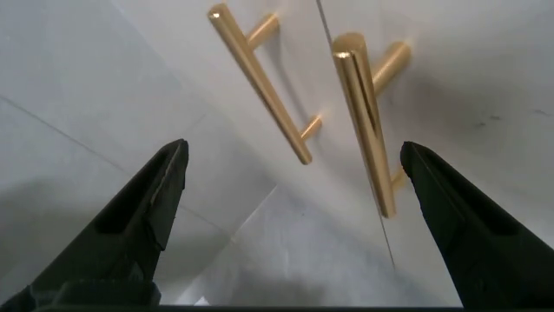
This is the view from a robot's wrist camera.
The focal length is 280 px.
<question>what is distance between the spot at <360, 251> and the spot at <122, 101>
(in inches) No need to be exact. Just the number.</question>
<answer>24</answer>
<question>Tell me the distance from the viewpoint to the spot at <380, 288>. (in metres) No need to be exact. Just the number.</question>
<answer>0.66</answer>
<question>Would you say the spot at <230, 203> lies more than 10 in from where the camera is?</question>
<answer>Yes</answer>
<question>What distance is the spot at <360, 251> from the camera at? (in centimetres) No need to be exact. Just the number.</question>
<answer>71</answer>
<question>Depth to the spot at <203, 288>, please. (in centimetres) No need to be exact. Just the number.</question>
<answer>89</answer>
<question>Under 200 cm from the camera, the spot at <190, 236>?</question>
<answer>Yes</answer>
